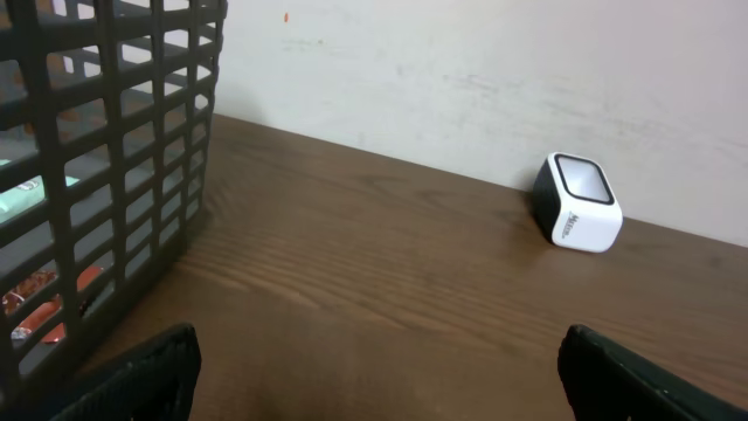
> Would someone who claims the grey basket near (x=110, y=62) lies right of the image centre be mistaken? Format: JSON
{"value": "yes"}
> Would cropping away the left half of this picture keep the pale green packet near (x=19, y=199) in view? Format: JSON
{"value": "no"}
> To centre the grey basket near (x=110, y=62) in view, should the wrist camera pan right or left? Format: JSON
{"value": "left"}
